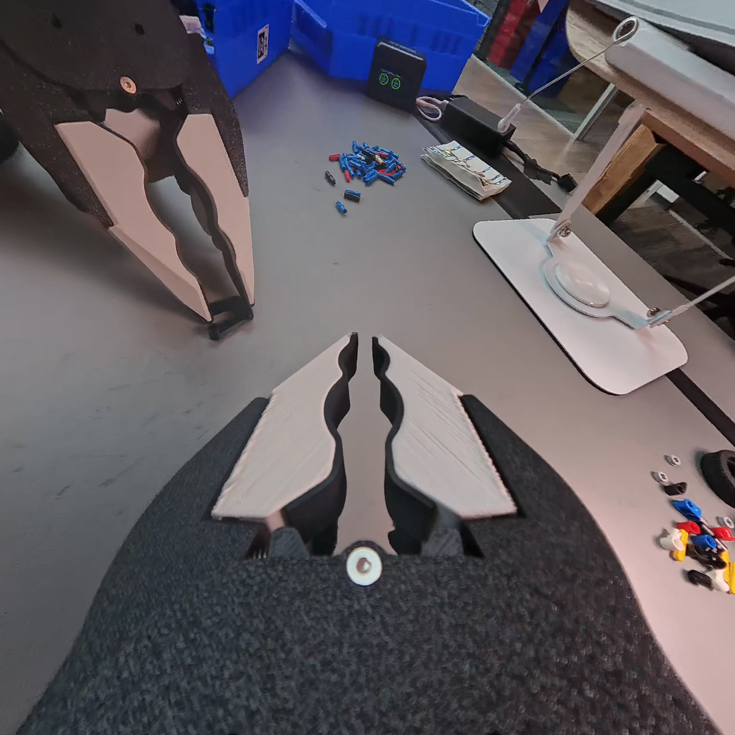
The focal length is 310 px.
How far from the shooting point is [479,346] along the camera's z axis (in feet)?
0.825

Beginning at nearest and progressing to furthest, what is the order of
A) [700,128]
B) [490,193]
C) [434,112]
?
[700,128], [490,193], [434,112]

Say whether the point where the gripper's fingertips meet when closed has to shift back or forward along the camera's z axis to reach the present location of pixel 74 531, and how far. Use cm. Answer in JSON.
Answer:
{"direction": "back", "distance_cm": 2.3}

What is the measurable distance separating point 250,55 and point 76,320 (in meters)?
0.373

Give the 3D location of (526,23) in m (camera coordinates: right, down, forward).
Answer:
(1.853, -4.021, 3.601)

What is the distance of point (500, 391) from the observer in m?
0.233

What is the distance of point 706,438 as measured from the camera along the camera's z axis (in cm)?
26.8

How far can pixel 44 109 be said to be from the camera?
127 mm

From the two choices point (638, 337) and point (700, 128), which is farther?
point (638, 337)

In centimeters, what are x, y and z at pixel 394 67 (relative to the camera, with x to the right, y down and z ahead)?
(3.7, -41.6, 42.8)

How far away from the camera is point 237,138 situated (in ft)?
0.570

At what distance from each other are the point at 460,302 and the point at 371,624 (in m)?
0.261

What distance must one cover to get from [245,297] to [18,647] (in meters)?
0.177

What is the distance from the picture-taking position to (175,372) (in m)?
0.176

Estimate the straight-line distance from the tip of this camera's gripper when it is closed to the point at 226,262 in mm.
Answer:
111

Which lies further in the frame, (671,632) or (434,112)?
(434,112)

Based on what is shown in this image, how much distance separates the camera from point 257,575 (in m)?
0.050

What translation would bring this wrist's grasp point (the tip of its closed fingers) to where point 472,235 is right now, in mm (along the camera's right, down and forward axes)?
(115, -130, 185)

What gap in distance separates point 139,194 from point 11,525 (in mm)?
155

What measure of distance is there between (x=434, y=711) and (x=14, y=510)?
0.590 feet

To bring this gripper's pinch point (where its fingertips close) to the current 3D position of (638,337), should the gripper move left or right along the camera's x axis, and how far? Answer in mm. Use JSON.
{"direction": "right", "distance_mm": 276}

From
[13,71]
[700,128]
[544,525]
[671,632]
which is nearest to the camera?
[544,525]

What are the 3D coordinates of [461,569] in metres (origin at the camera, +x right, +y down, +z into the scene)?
(0.016, 0.034, 0.051)

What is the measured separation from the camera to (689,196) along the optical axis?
1211mm

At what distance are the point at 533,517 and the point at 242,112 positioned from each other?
1.483 feet

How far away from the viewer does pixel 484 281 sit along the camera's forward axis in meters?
0.299

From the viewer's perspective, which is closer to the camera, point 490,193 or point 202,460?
point 202,460
